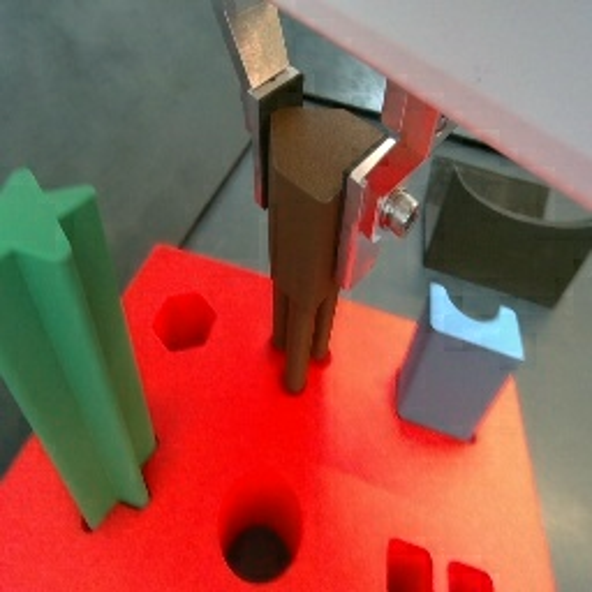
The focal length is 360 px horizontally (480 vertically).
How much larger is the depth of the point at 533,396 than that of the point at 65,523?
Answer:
12.1 cm.
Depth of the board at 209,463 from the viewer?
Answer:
16.3 cm.
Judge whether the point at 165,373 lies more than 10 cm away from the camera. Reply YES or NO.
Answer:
YES.
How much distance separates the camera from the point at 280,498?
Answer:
17.2 cm.
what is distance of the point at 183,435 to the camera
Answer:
17.0 cm.
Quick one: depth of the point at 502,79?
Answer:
6.1 cm.
